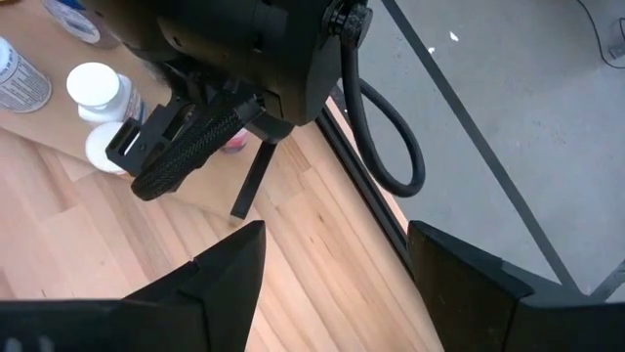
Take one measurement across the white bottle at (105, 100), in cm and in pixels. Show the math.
Actual span ≈ 4.8 cm
Opposite edges: (104, 64), (107, 121)
Apparent span = √((107 - 104)² + (121 - 64)²) = 57 px
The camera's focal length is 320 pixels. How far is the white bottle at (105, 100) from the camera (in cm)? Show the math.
Depth = focal length × actual span / apparent span = 320 × 4.8 / 57 = 26.9 cm
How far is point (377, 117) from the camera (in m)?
1.464
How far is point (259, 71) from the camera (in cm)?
11.5
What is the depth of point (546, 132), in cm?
168.5
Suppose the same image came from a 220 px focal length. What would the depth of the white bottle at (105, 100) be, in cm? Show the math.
Depth = focal length × actual span / apparent span = 220 × 4.8 / 57 = 18.5 cm
